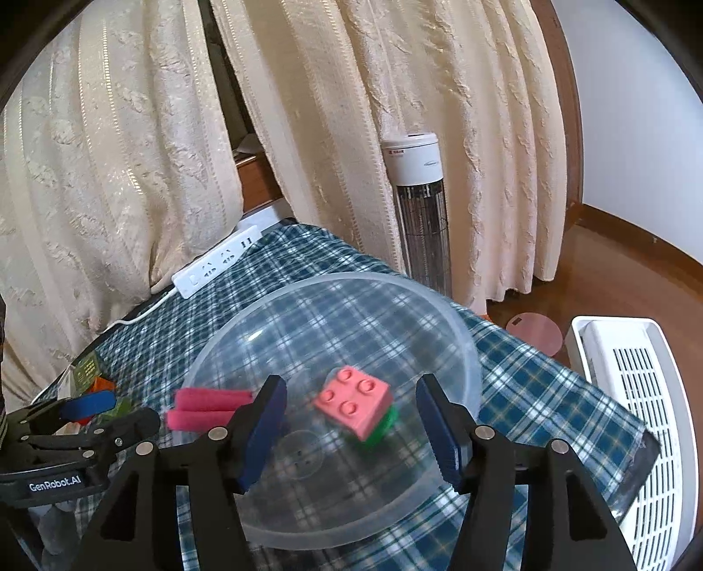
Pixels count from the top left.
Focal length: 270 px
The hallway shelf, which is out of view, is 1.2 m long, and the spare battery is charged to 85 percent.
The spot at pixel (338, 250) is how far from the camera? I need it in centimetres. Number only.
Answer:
37.4
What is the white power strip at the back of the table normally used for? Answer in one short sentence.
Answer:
It is used to plug several electrical devices into one power source.
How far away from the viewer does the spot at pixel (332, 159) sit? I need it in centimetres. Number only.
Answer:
45.4
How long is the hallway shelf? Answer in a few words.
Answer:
1.2 m
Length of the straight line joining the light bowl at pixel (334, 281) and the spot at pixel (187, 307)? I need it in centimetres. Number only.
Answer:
28.0
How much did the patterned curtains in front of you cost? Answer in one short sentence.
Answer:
I can't tell what the curtains cost from a photo.
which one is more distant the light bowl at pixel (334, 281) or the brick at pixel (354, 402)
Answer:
light bowl
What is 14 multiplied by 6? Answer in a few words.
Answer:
Eighty-four
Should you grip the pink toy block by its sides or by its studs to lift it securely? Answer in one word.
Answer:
Sides
